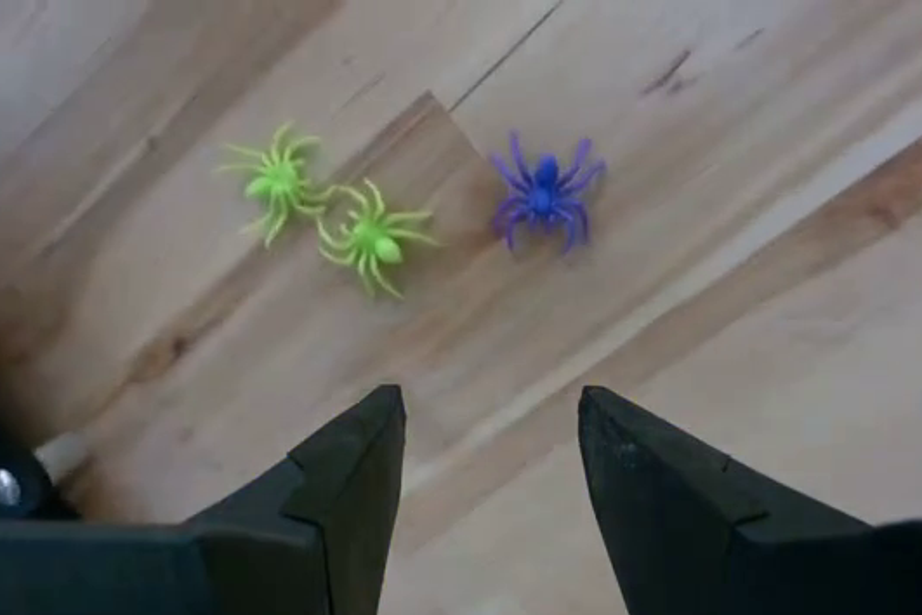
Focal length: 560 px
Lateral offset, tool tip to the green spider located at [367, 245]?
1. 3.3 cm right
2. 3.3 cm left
2. 3.3 cm left
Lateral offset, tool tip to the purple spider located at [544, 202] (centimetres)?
1.6 cm right
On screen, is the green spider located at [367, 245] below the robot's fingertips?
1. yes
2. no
2. no
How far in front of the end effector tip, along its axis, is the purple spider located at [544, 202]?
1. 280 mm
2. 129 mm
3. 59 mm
3. 59 mm
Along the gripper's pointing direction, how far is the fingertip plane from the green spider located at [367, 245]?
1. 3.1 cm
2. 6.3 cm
2. 6.3 cm
